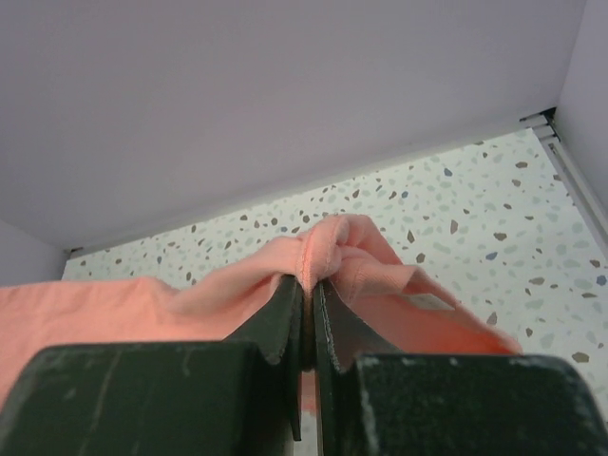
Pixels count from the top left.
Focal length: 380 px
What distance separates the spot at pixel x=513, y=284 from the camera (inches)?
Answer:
22.2
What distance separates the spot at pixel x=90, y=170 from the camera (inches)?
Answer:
28.4
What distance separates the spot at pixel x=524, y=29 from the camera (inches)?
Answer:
21.9
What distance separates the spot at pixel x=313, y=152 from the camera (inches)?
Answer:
28.9
